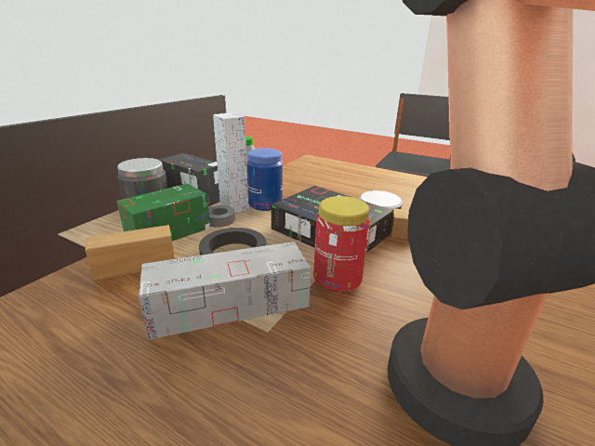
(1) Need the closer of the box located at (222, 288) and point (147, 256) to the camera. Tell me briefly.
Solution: The closer one is the box located at (222, 288).
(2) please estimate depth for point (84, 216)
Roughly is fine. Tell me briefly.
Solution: It's about 0.87 m away.
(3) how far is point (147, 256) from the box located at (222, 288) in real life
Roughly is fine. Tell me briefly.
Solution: 0.17 m
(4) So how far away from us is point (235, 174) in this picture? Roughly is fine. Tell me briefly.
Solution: Point (235, 174) sits about 0.67 m away.
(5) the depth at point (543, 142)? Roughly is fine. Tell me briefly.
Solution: The depth is 0.23 m.
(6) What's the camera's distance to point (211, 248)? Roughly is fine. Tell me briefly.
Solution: 0.57 m.
